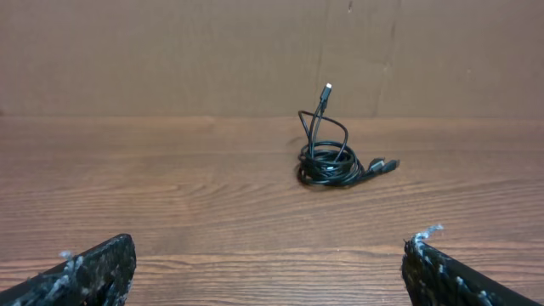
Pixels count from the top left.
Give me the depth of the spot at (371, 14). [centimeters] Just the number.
53.7
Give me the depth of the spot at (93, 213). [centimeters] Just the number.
33.9
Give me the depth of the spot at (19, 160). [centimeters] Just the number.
43.5
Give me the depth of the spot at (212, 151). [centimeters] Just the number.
47.9
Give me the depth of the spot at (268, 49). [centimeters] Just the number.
55.5
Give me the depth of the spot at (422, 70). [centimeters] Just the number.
59.9
